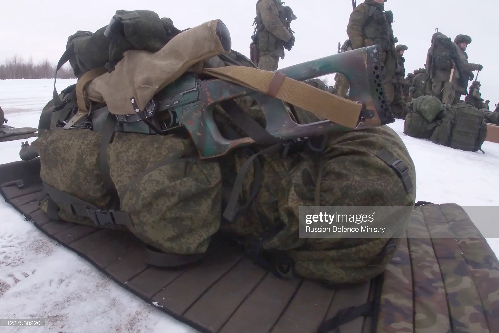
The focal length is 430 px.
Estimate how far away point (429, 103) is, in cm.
349.1
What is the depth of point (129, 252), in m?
1.36
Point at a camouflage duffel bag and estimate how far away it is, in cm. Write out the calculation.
Position in the image: (320, 187)
Edges: (221, 228), (414, 177)
Span in the image = sqrt((414 - 221)^2 + (228 - 177)^2) = 200 px
Real span ≈ 55.0 cm
Depth = focal length * real span / span in the image = 430 * 55.0 / 200 = 118.2 cm
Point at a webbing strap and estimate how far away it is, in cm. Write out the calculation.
Position in the image: (293, 93)
Edges: (203, 69), (359, 115)
Span in the image = sqrt((359 - 203)^2 + (115 - 69)^2) = 163 px
Real span ≈ 41.5 cm
Depth = focal length * real span / span in the image = 430 * 41.5 / 163 = 109.5 cm
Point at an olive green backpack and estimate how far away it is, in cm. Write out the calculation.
Position in the image: (461, 128)
Edges: (431, 135), (486, 123)
Span in the image = sqrt((486 - 431)^2 + (135 - 123)^2) = 56 px
Real span ≈ 42.1 cm
Depth = focal length * real span / span in the image = 430 * 42.1 / 56 = 323.3 cm
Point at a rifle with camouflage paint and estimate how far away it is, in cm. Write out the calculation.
Position in the image: (280, 123)
Edges: (23, 150), (382, 87)
Span in the image = sqrt((382 - 23)^2 + (150 - 87)^2) = 364 px
Real span ≈ 100.9 cm
Depth = focal length * real span / span in the image = 430 * 100.9 / 364 = 119.2 cm
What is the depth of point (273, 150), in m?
1.21
